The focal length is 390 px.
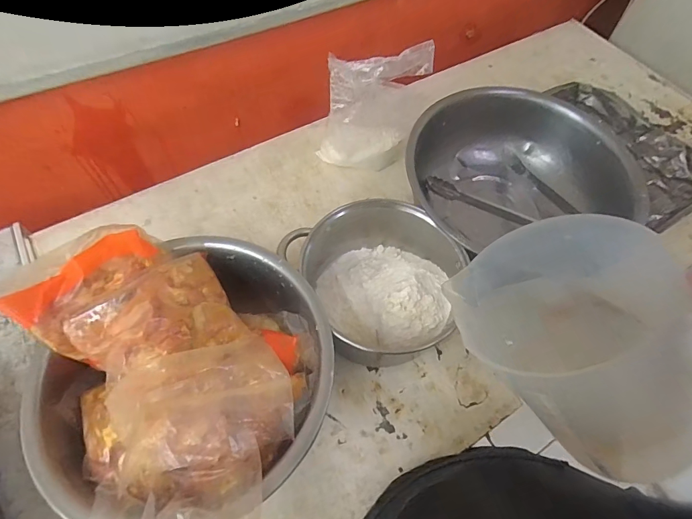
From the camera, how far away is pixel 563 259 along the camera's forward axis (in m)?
0.46

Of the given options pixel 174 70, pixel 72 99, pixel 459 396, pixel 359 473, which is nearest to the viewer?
pixel 359 473

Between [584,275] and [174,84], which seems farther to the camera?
[174,84]

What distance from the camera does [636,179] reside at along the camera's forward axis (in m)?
0.62

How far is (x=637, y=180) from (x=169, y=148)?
908mm

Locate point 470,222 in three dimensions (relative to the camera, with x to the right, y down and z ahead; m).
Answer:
(0.221, -0.065, 0.685)

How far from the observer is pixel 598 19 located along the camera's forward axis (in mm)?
1217

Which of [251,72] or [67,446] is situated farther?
[251,72]

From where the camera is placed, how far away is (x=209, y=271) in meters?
0.51

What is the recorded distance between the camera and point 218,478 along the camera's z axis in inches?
16.38

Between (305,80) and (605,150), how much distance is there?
0.65 m

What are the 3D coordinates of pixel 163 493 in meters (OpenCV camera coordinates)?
(-0.191, 0.245, 0.404)

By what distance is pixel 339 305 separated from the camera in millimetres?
611

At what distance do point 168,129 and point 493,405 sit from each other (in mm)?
822

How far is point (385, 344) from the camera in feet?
1.90

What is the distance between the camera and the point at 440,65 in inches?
44.78

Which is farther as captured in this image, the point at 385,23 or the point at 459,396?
the point at 385,23

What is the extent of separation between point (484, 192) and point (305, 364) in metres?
0.53

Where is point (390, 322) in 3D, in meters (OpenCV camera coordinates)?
(0.065, 0.091, 0.561)

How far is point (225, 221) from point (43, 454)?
40.6 centimetres

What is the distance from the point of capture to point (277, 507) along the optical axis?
49.7 centimetres

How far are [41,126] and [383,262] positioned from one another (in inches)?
25.29

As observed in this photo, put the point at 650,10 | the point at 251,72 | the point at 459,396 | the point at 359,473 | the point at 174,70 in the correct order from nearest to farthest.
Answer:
the point at 359,473, the point at 459,396, the point at 174,70, the point at 251,72, the point at 650,10
